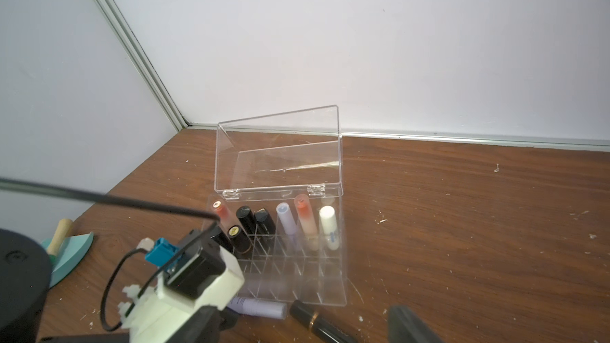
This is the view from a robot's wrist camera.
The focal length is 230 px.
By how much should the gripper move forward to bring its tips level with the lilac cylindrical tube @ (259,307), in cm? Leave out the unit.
13.1
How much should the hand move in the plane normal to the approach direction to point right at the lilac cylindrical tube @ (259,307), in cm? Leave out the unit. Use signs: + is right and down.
[-4.2, 16.8]
